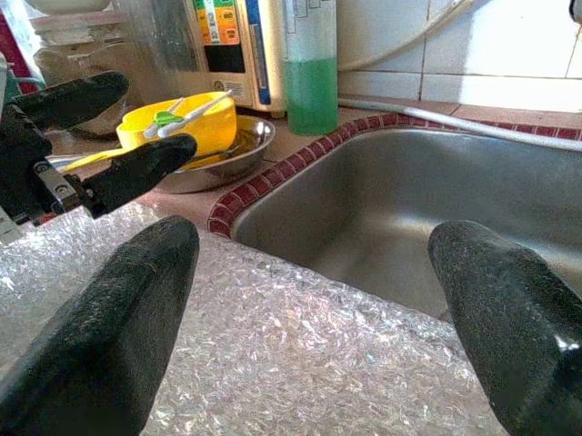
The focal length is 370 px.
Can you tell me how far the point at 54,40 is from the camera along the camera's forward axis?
16.76 inches

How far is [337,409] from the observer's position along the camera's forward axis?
12.4 centimetres

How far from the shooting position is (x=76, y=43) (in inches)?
16.71

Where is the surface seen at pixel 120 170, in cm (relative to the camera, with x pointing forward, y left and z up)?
(20.7, 9.6, 2.5)

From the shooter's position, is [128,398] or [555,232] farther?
[555,232]

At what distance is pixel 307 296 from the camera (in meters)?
0.17

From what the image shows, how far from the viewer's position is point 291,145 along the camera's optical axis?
409 mm

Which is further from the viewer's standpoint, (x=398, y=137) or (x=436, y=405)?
(x=398, y=137)

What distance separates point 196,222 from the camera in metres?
0.28

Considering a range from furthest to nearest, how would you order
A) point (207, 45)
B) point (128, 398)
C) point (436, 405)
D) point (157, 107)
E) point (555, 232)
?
point (207, 45), point (555, 232), point (157, 107), point (436, 405), point (128, 398)

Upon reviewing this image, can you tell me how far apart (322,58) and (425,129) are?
0.16 meters

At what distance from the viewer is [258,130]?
379 millimetres

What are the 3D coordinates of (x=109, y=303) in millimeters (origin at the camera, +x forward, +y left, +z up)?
(62, 31, -15)

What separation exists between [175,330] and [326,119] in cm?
37.4

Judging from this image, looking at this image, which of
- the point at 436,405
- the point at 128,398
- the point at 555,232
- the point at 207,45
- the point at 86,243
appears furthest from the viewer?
the point at 207,45

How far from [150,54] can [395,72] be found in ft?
1.10

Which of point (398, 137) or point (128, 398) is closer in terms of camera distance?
point (128, 398)

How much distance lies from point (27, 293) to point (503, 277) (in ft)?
0.76

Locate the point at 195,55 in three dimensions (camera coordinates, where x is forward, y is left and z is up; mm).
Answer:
(482, 123, 208)

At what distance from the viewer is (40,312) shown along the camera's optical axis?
0.19 metres

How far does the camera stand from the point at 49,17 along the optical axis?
0.42 meters

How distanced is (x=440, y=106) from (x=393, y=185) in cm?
12.4

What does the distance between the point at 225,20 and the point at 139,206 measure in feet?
0.90
